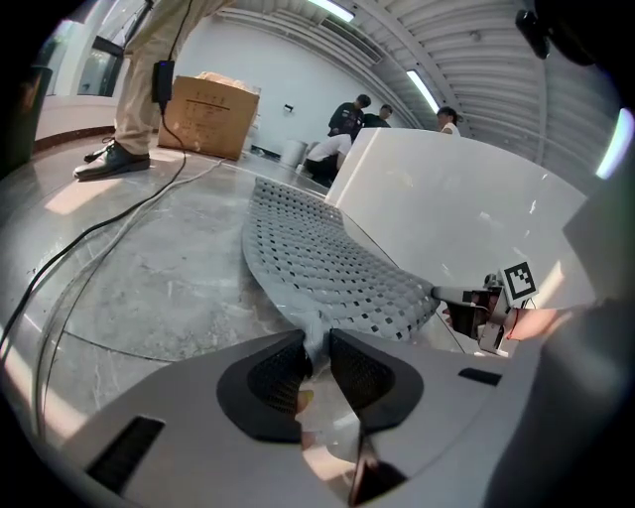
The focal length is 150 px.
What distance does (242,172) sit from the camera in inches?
26.61

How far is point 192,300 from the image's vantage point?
13.4 centimetres

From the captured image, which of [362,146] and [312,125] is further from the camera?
[312,125]

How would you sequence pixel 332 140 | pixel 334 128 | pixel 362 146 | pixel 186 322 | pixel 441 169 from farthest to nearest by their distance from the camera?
1. pixel 334 128
2. pixel 332 140
3. pixel 362 146
4. pixel 441 169
5. pixel 186 322

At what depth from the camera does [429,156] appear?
17.81 inches

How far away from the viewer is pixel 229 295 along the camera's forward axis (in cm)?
16.4

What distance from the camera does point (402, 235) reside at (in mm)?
547

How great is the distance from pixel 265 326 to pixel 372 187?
0.793m

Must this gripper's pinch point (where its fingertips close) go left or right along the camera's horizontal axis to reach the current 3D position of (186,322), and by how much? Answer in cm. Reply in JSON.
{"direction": "left", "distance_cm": 13.5}

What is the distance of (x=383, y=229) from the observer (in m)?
0.633

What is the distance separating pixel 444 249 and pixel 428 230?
9.2 cm

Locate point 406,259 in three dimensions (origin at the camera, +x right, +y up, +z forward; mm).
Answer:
(344, -17, 519)

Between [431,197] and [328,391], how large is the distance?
63.2 cm

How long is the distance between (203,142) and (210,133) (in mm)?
71

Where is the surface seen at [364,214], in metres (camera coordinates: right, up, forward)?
(0.254, 0.209, 0.744)

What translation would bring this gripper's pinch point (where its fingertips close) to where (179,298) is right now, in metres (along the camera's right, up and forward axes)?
(-0.156, 0.006, 0.016)

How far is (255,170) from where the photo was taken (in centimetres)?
83.9

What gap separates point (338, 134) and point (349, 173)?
5.564ft

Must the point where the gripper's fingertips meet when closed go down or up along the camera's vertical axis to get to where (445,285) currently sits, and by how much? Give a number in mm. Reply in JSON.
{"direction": "down", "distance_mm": 42}

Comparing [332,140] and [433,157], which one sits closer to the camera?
[433,157]

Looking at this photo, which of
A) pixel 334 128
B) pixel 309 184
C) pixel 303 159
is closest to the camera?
pixel 309 184

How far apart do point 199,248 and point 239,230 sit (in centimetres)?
9.3

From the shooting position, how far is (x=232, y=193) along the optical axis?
403mm

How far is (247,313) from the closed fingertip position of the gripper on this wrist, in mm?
99

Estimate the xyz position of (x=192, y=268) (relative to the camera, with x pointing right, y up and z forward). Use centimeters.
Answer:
(-16.0, -1.8, 16.3)

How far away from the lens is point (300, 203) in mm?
430
